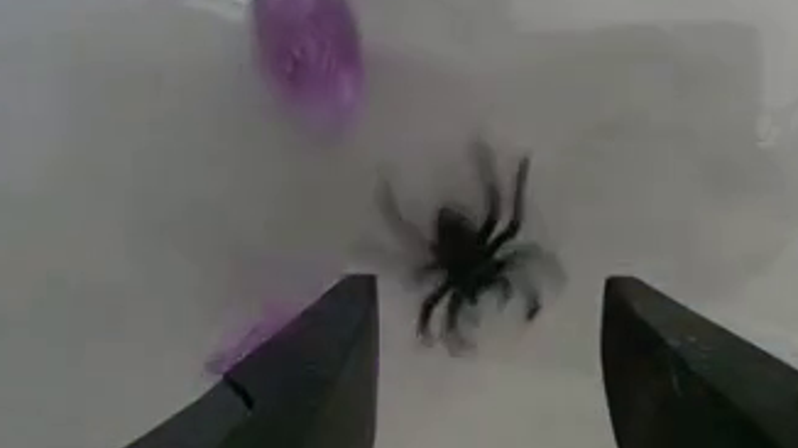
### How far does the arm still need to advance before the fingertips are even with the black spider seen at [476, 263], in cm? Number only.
2.8

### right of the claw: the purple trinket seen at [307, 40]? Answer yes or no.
no

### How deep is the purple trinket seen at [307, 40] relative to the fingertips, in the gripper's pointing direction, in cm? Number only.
2.7

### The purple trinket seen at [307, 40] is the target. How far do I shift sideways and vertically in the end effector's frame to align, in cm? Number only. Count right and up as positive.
[-3.0, 3.4]

